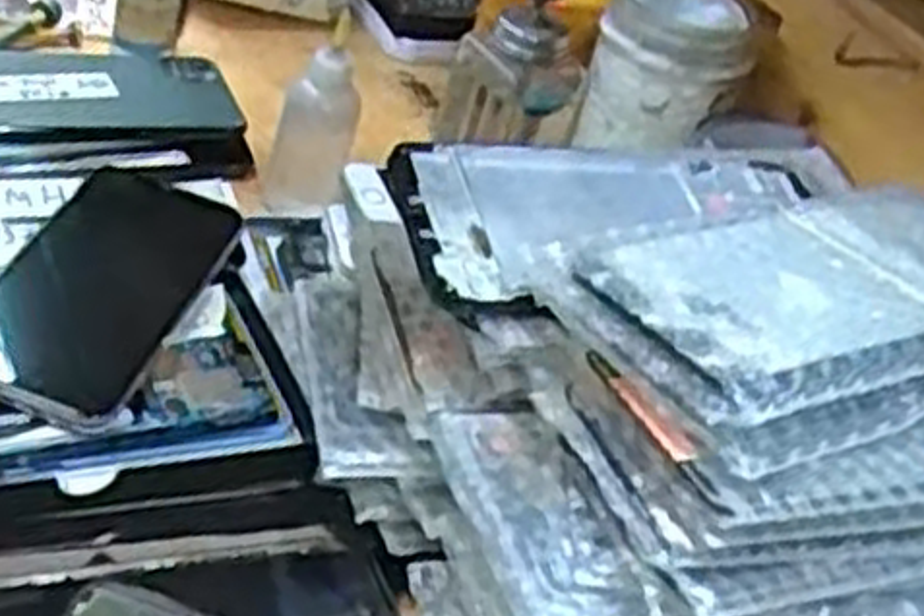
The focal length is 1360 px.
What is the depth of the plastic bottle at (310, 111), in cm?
64.1
